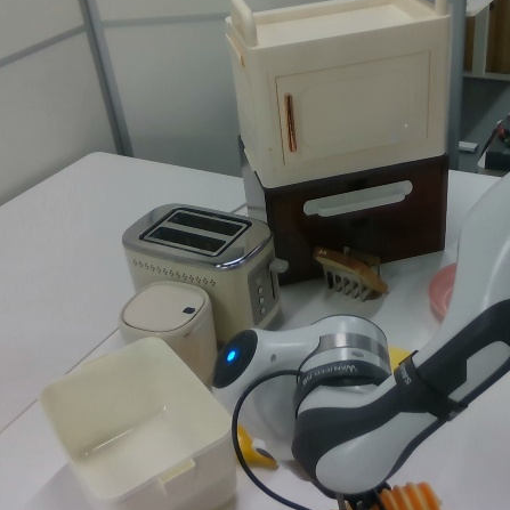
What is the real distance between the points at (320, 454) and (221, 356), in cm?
15.9
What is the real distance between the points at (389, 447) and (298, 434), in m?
0.08
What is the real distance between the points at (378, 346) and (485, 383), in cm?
13.2
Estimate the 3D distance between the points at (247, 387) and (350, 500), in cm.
22.2
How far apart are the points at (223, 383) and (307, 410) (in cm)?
9.6
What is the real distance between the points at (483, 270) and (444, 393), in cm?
10.6
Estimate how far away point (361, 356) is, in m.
0.66
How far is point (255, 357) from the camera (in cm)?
67.6
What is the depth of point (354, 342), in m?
0.67
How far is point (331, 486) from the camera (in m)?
0.62
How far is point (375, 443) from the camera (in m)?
0.59
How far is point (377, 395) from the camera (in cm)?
59.6
